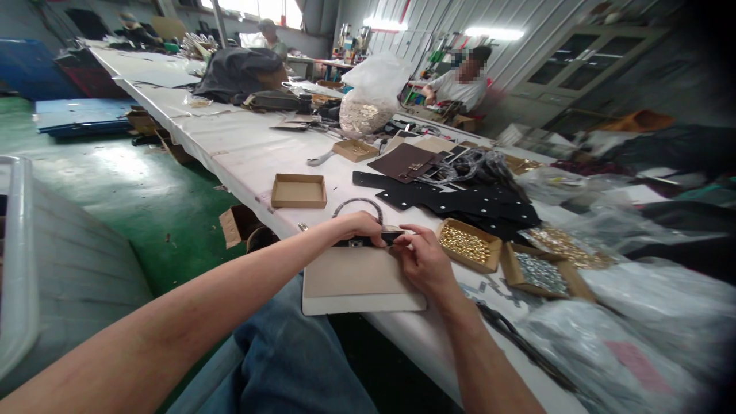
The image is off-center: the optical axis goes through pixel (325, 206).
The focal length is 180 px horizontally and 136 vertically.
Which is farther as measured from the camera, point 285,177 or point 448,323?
point 285,177

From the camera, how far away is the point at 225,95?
1.066 meters

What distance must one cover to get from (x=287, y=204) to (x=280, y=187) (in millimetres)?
103

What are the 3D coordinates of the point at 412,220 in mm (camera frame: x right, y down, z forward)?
(256, 55, 522)

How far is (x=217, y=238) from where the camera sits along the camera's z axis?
3.808 feet

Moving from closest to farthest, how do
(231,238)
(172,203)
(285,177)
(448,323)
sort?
1. (448,323)
2. (285,177)
3. (231,238)
4. (172,203)

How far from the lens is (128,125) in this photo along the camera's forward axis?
1.892 metres

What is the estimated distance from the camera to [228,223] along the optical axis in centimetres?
99.2

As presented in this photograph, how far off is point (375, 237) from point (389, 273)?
0.099 m

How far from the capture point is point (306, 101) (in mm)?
1057

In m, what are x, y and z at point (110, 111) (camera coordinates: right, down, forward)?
(-2.392, -1.393, 1.981)

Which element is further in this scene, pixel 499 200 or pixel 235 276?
pixel 499 200

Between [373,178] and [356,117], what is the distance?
507 millimetres

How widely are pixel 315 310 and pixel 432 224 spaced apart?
0.423 metres

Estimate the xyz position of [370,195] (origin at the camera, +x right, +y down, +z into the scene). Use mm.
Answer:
(148, -47, 576)

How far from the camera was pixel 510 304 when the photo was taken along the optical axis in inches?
14.69

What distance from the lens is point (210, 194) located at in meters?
1.474

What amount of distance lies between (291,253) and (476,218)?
1.734 feet

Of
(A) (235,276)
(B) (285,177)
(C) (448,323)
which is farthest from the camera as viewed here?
(B) (285,177)

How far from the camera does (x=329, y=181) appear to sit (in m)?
0.625

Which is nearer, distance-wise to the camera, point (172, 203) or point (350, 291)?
point (350, 291)

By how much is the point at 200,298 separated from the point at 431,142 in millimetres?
912

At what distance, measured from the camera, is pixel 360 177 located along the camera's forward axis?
659mm
